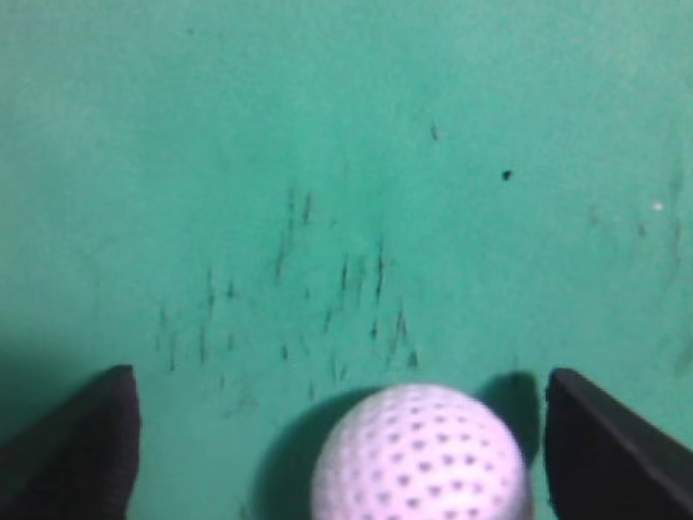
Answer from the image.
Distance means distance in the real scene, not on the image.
- pixel (3, 16) / pixel (187, 331) distance: 3.1 inches
- pixel (460, 280) distance from viewpoint: 5.3 inches
- real distance pixel (336, 74) to pixel (362, 138): 0.6 inches
- pixel (3, 16) depth estimate: 5.1 inches
- distance pixel (415, 193) to pixel (460, 280): 0.9 inches
